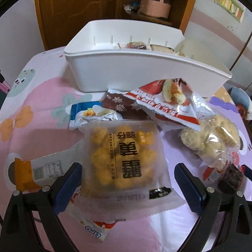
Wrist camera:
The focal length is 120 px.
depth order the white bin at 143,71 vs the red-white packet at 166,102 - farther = white bin
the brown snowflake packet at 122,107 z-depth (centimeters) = 16.6
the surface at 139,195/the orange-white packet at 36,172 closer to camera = surface at 139,195
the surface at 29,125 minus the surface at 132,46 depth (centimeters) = -10.0
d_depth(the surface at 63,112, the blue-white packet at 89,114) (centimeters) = 2.8
